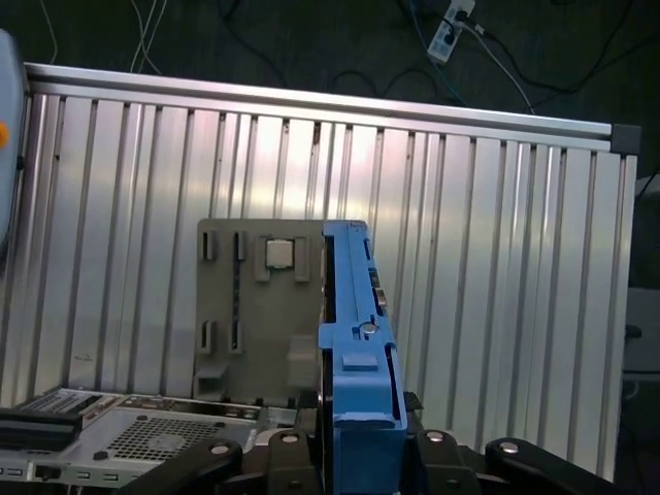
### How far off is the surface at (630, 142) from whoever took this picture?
526 mm

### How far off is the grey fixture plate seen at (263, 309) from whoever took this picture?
499 mm

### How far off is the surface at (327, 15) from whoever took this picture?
1370 mm

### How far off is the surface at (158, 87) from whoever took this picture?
509 mm

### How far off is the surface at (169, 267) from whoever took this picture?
505 mm

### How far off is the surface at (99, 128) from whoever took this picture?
507 mm

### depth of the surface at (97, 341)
498 mm

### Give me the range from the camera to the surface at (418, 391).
510 mm

